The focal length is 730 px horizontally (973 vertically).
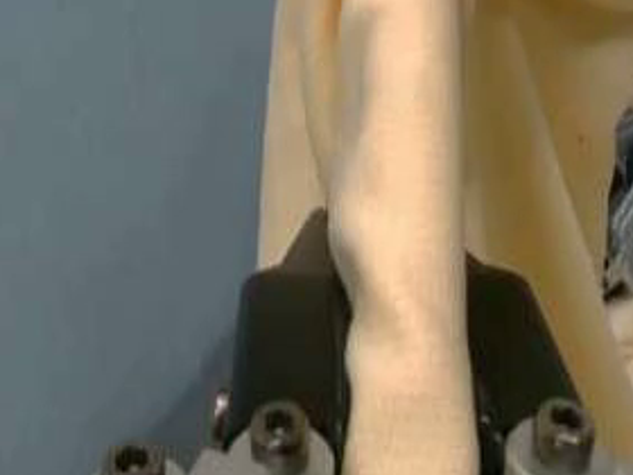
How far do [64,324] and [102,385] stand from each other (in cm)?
6.4

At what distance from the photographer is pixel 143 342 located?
0.679 metres

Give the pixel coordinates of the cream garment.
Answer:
(408,401)

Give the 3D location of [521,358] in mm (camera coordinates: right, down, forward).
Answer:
(31, 14, 111)

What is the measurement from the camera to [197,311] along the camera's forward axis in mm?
719

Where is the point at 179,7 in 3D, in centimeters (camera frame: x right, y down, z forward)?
(-11.9, -14.9, 63.6)

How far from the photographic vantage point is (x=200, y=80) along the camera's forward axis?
2.180ft

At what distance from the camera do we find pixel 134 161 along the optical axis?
2.073 ft

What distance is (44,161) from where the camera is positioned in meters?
0.574

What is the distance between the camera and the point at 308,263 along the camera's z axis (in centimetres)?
12.8

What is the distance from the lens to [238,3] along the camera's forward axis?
68.0 cm

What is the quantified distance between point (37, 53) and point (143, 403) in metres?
0.268

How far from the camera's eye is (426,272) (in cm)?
10.4
